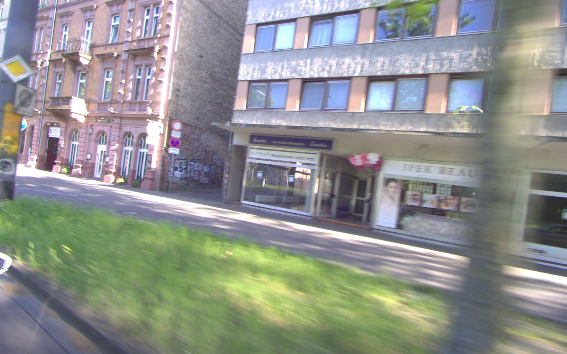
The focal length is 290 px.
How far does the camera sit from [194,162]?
19.3 metres

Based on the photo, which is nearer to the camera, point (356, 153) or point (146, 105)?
point (356, 153)

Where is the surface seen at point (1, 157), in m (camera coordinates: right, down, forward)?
(-24.62, -2.25, 25.33)

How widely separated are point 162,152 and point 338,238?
12222mm

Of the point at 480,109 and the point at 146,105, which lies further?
the point at 146,105

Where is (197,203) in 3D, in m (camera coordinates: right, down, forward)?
(-4.25, 0.85, 14.11)

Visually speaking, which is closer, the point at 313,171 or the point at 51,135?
the point at 313,171

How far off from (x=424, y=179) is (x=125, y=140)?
17.7m

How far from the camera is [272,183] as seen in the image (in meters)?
28.6

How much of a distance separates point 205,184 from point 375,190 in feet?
41.6

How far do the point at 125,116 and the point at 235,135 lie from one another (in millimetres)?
8377

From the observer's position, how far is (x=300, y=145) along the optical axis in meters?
13.0

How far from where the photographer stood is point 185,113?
719 inches

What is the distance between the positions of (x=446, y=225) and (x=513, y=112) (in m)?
10.8

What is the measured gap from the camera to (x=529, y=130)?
1.50 m

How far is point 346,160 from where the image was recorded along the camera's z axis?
46.3ft

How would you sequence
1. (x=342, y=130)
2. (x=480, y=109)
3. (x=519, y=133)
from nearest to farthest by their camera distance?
(x=519, y=133) < (x=480, y=109) < (x=342, y=130)

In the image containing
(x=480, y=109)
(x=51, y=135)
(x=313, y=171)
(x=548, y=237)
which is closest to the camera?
(x=480, y=109)

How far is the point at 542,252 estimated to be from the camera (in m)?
9.27

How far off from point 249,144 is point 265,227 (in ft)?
18.5

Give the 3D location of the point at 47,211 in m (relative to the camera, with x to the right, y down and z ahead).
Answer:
(-4.96, 0.53, 6.11)

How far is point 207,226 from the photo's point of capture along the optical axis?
347 inches

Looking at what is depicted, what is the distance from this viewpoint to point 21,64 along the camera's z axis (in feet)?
18.0
